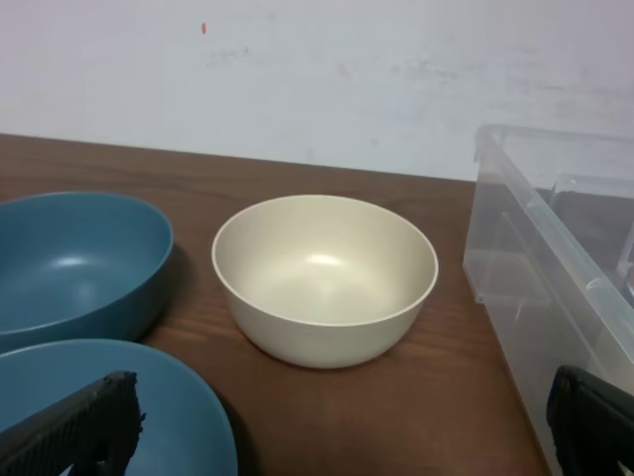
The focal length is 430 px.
Which of the image's two halves, right or left, should you print if you want the part of the blue dish @ (37, 271) in the print? Left
To tow the blue dish @ (37, 271) further from the centre of the photo, which side of it should the rope be tied to, left or right? Left
